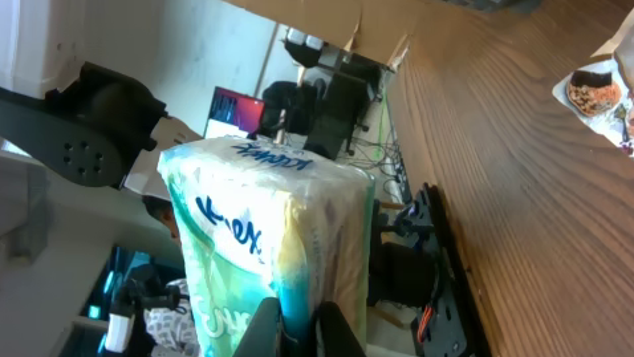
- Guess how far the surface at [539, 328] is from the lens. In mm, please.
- approximately 357 millimetres
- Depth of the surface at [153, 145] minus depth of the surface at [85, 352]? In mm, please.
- approximately -4305 millimetres
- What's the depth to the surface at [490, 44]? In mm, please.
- approximately 587 millimetres
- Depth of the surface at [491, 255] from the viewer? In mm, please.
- approximately 447 millimetres
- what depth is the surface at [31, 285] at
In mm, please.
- approximately 4828 millimetres
